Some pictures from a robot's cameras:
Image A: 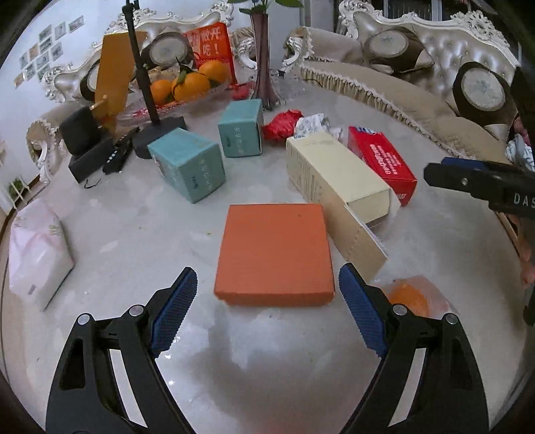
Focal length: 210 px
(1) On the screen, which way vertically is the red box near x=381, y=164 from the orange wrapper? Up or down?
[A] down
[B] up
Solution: [B] up
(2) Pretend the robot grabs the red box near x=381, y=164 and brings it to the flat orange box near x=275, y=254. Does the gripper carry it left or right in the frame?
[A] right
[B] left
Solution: [B] left
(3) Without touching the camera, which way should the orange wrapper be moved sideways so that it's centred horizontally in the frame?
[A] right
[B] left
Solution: [B] left
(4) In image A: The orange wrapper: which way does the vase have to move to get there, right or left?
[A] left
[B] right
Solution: [B] right
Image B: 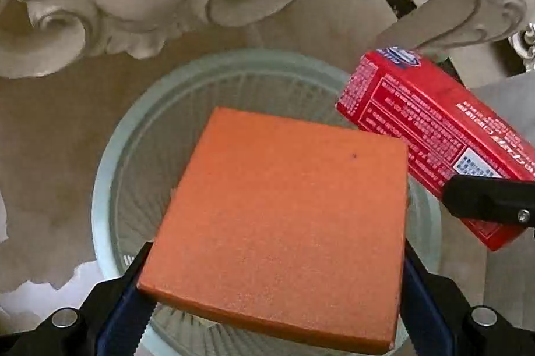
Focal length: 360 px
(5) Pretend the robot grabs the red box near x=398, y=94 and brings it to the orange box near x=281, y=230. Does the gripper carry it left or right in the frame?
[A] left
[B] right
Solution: [A] left
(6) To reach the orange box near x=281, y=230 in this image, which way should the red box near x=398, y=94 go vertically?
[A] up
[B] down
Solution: [B] down
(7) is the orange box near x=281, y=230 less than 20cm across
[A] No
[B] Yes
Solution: [B] Yes
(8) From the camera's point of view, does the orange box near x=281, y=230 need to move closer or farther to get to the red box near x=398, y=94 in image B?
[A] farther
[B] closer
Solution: [A] farther
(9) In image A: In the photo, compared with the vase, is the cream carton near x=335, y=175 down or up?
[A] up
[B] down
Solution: [B] down
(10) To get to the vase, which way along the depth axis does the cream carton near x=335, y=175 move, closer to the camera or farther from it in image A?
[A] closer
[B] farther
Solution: [B] farther
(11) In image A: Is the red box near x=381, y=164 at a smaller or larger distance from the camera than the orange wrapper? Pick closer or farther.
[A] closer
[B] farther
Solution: [B] farther
